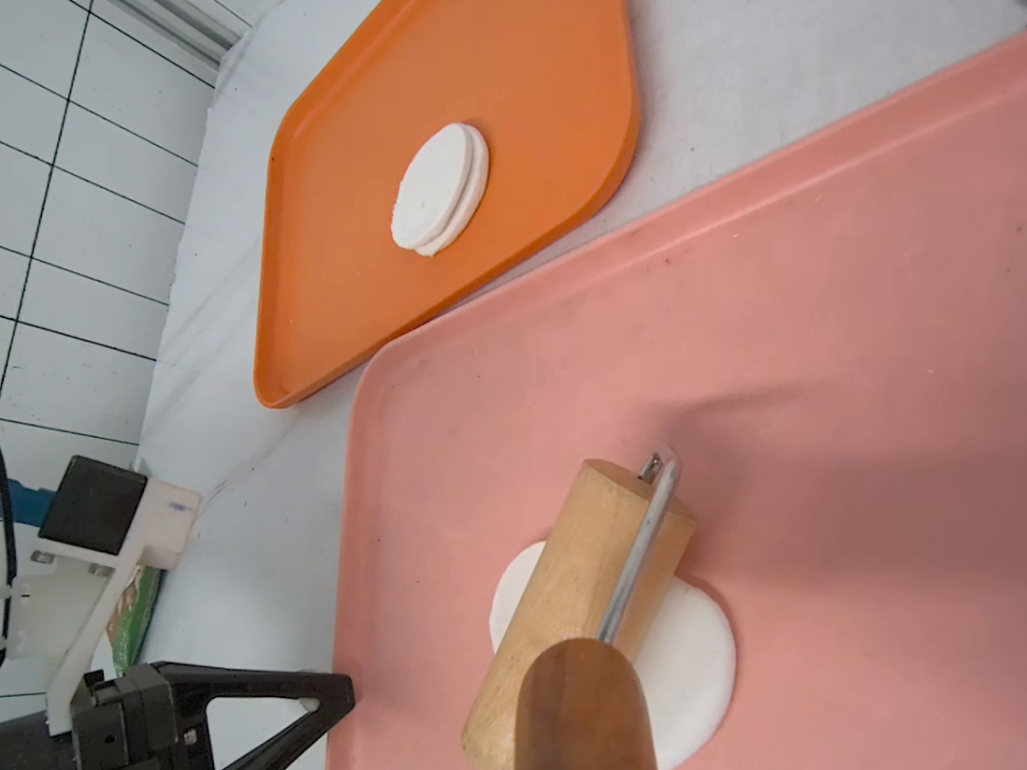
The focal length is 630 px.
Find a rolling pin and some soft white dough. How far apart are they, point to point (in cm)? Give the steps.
Rolling pin: pixel (566, 598), depth ≈ 17.5 cm
Soft white dough: pixel (435, 177), depth ≈ 31.3 cm
Gap across the image ≈ 18.5 cm
Depth gap = 31.3 − 17.5 = 13.8 cm
Total distance = √(gap across the image² + depth gap²) = √(18.5² + 13.8²) = 23.1 cm
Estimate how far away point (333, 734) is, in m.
0.289
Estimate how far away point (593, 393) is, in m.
0.239
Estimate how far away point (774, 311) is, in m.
0.200
